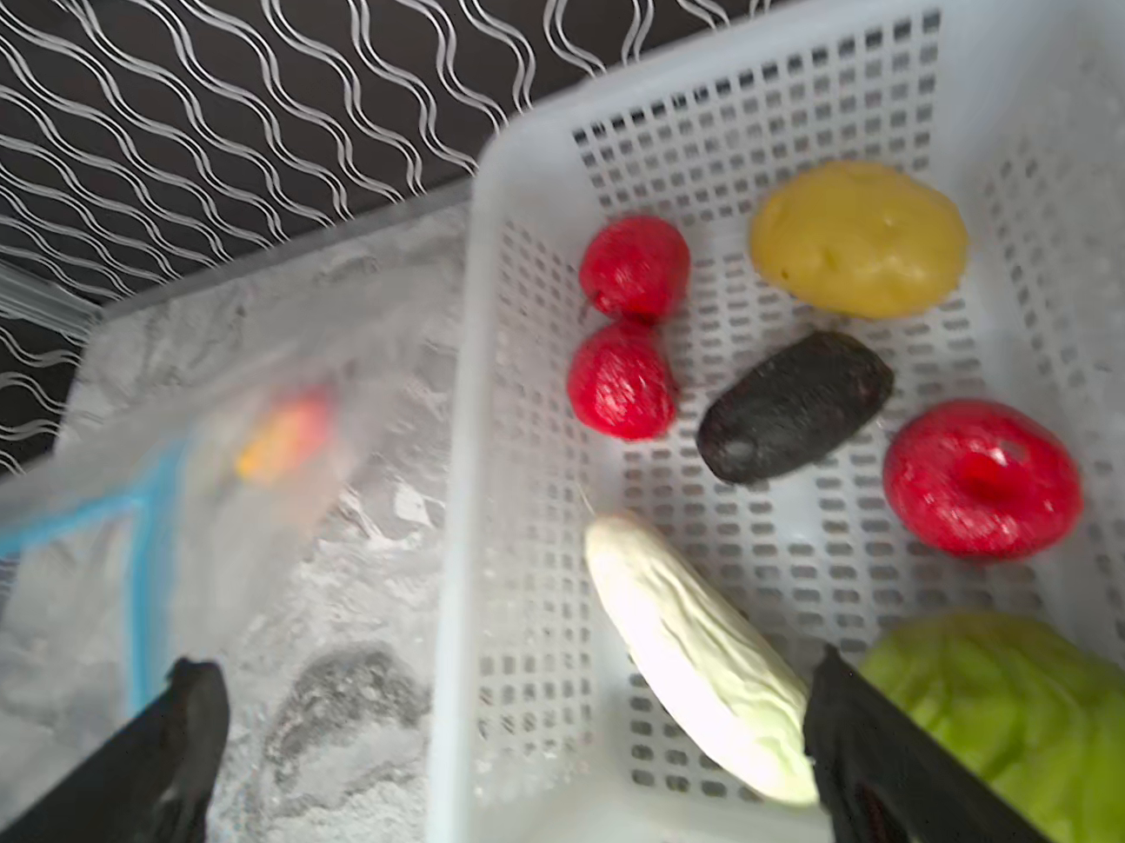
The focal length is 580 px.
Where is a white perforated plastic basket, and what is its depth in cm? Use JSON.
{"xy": [997, 70], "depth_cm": 24.6}
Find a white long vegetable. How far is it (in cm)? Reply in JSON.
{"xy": [725, 683], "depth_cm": 22.9}
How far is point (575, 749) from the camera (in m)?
0.27
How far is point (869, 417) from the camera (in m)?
0.25
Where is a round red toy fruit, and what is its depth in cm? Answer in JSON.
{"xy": [980, 473], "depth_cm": 21.6}
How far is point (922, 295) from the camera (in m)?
0.26
